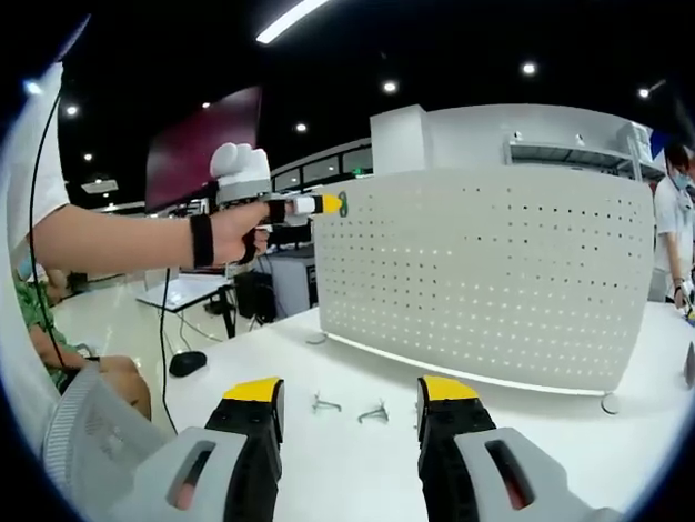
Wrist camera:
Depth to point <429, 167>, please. approximately 252.2 centimetres
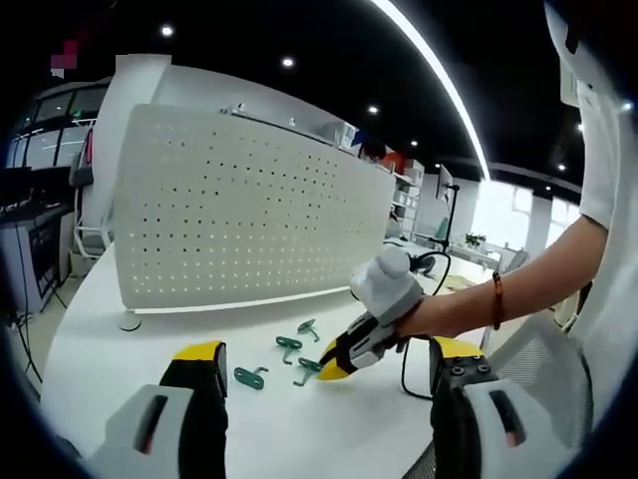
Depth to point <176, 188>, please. approximately 27.7 centimetres
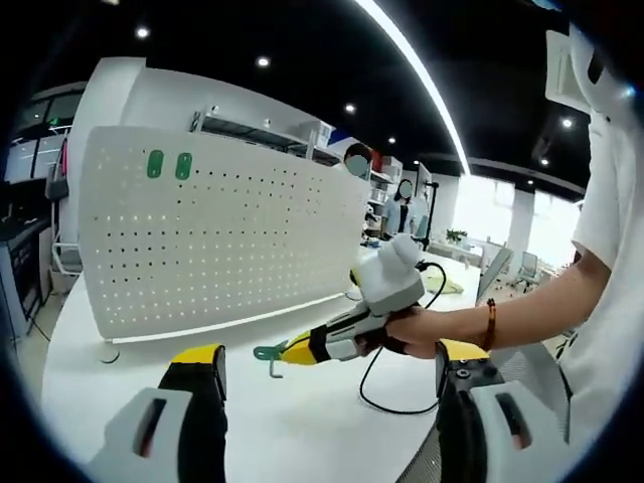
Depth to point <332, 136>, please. approximately 369.0 centimetres
